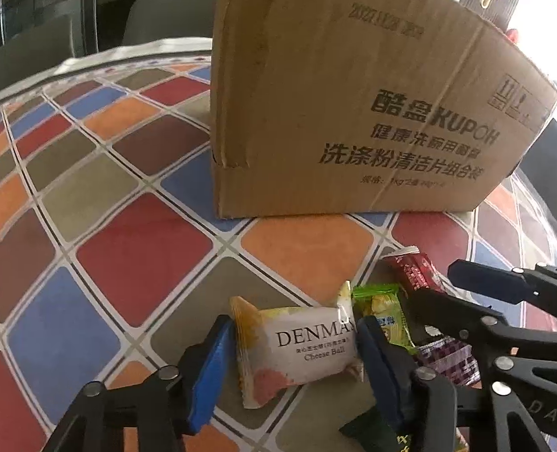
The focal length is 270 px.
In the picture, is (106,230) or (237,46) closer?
(237,46)

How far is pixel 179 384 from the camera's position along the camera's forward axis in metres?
0.069

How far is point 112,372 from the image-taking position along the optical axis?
10.1 centimetres

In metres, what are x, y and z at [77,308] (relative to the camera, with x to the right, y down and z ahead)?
(-0.112, 0.042, 0.116)

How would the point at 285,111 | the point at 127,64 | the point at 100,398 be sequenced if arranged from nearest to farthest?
the point at 100,398
the point at 285,111
the point at 127,64

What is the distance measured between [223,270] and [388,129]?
0.373 ft

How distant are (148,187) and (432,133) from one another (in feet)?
0.596

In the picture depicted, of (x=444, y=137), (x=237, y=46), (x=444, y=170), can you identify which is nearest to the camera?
(x=237, y=46)

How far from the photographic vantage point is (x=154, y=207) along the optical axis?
16.5 cm

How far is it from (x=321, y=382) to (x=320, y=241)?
0.084 meters

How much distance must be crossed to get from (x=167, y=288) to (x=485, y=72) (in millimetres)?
200

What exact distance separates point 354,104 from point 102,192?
17.2 centimetres

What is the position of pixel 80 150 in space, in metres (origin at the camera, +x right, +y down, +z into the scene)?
(-0.178, -0.072, 0.192)

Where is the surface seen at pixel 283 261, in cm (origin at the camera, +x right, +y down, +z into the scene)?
(0.3, 2.0, 15.5)

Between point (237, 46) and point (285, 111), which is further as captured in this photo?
point (285, 111)

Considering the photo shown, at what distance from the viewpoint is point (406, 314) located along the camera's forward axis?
0.132 meters

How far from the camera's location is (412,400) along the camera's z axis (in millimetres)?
58

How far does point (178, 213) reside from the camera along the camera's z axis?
164 mm

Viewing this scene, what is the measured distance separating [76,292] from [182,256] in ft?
0.228

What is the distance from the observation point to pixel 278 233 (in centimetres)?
16.6

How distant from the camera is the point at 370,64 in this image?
0.091 metres

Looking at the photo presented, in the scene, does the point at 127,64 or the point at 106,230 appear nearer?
the point at 106,230

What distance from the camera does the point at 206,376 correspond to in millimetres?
76
